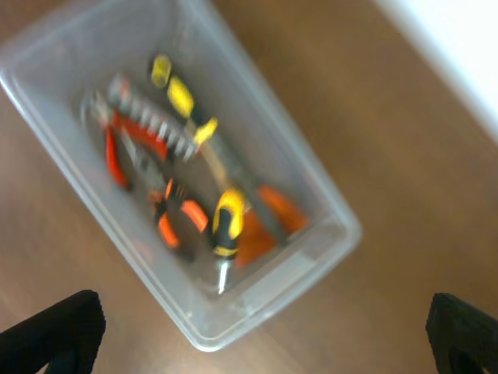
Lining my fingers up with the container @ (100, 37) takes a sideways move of 19.3 centimeters left.
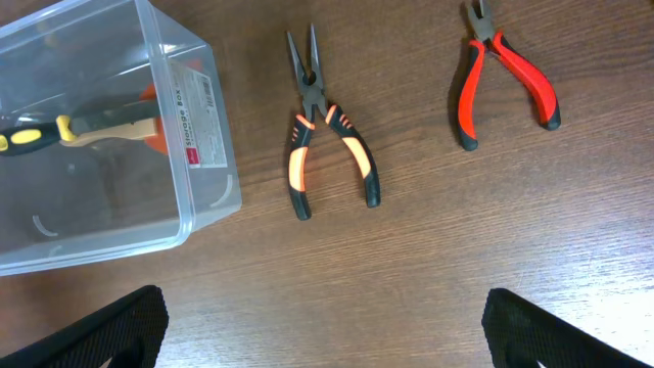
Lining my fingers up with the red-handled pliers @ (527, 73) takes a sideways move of 14.7 centimeters right.
